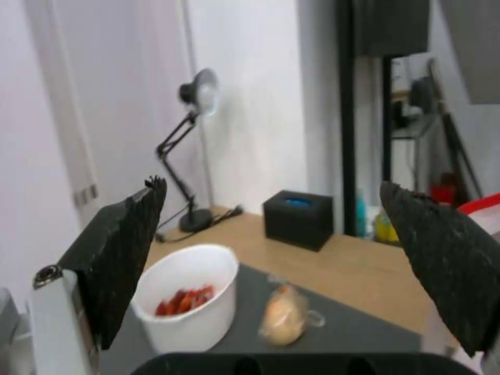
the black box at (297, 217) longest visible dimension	220 millimetres
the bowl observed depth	670 millimetres
